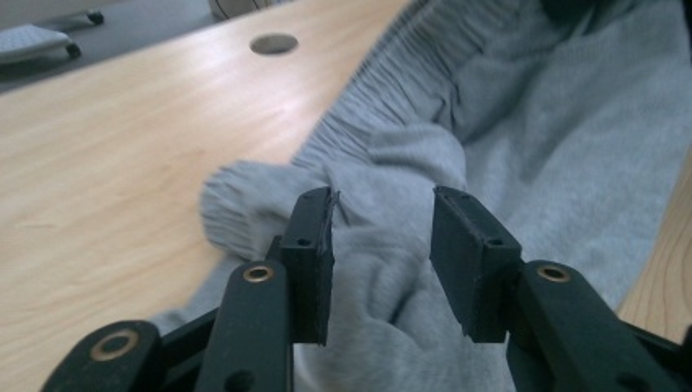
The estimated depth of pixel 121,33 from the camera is 1678mm.
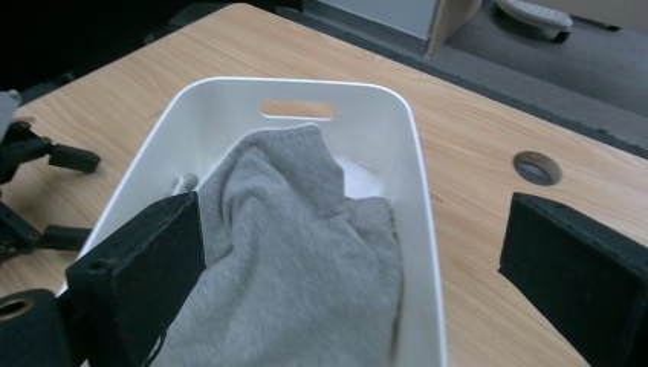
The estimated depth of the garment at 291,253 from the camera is 202mm.
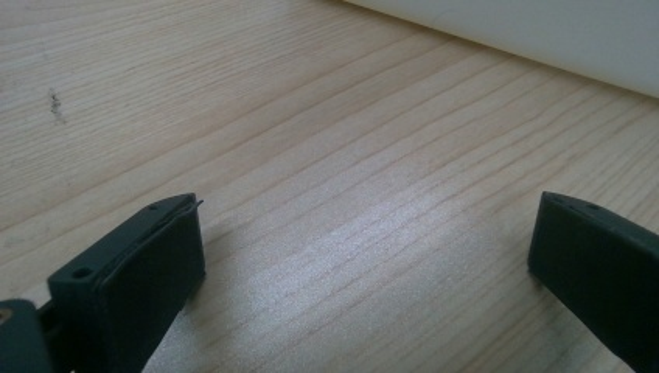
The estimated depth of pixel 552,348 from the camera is 90mm.
